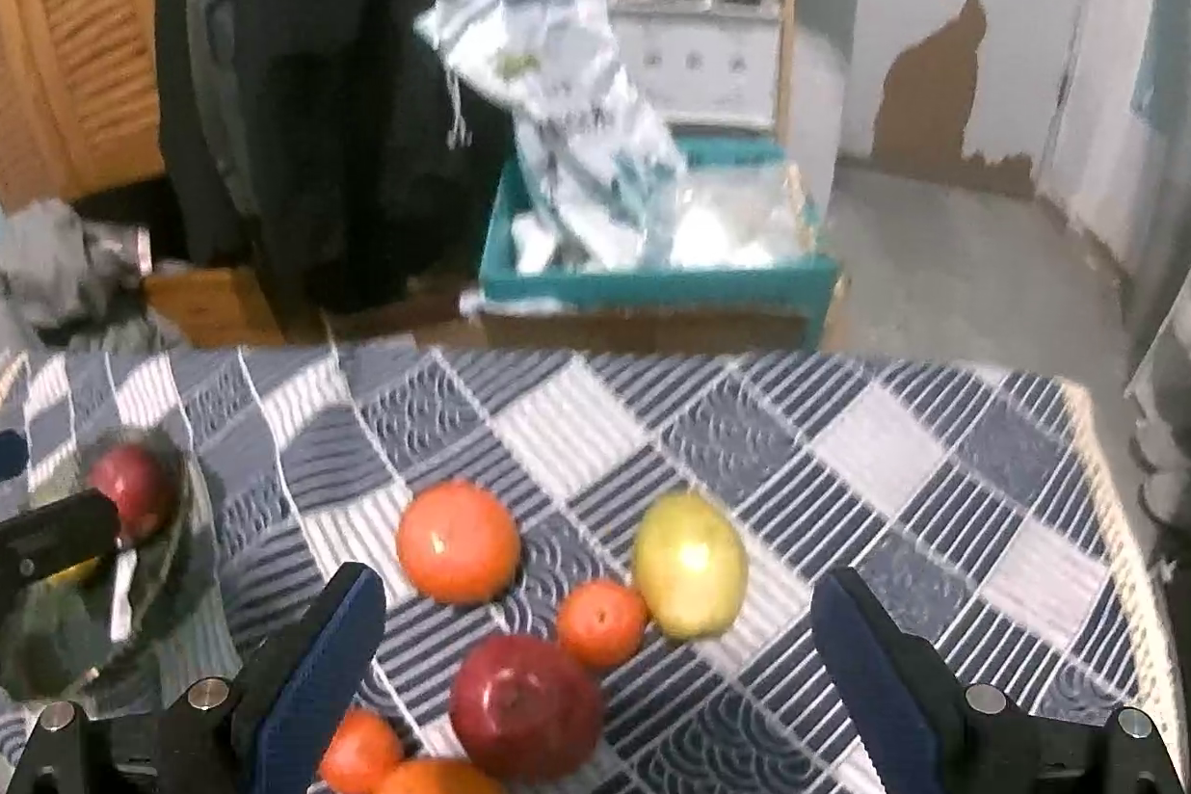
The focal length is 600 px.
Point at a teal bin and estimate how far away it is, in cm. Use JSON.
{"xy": [802, 285], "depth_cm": 54.2}
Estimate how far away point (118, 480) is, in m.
0.32
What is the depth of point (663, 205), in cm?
57.5
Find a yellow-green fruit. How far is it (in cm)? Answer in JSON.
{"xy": [689, 555], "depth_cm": 27.7}
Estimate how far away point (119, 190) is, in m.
0.80
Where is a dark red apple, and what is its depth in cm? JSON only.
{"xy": [523, 702], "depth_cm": 22.9}
